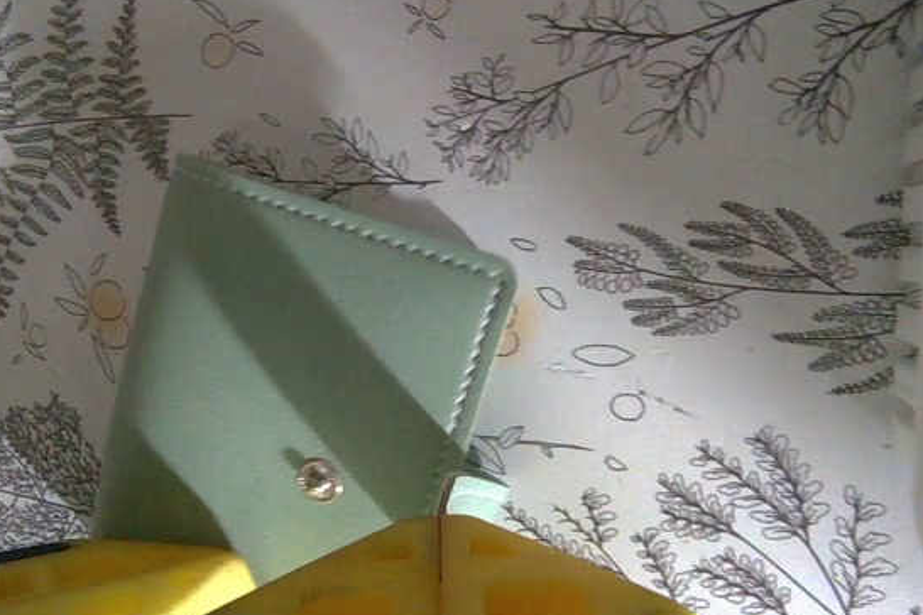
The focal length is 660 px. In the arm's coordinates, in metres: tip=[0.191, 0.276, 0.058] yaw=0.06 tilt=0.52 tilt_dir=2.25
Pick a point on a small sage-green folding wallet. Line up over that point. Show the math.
Small sage-green folding wallet: pixel (308, 331)
Spot straight below the gripper: (506, 468)
Error right in the image ≈ -0.034 m
Error up in the image ≈ 0.030 m
Image right, in the arm's axes = (cos(yaw), sin(yaw)) = (cos(0.06), sin(0.06)) = (0.998, 0.060)
Image up, in the arm's axes = (-sin(yaw), cos(yaw)) = (-0.060, 0.998)
Move = error right · image right + error up · image up = -0.034 · (0.998, 0.060) + 0.030 · (-0.060, 0.998) = (-0.036, 0.028) m
Target = tip + move = (0.191, 0.276) + (-0.036, 0.028) = (0.155, 0.304) m
Length of the move = √((-0.036)² + 0.028²) = 0.046 m
Already lined up (within 0.02 m)? 0.046 ≥ 0.02, so no
